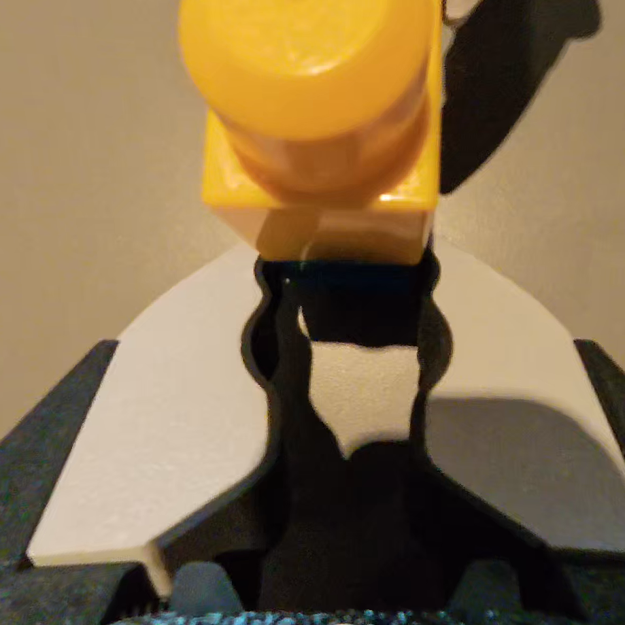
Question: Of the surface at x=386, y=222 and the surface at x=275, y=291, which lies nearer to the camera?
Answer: the surface at x=386, y=222

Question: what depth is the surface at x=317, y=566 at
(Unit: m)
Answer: 0.140 m

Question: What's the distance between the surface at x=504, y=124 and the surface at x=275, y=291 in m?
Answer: 0.080 m

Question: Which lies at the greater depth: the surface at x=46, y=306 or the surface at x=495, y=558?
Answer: the surface at x=46, y=306

